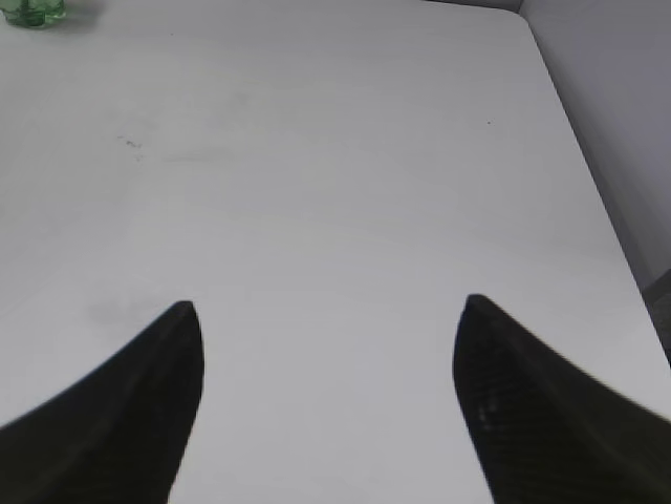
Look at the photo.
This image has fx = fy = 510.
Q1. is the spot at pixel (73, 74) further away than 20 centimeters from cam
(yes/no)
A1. yes

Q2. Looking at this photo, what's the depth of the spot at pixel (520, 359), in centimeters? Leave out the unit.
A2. 9.0

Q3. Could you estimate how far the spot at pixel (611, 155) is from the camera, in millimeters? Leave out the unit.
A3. 498

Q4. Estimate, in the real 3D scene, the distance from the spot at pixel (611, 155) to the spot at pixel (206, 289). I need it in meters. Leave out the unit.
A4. 0.398

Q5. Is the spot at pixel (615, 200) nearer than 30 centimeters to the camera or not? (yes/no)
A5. no

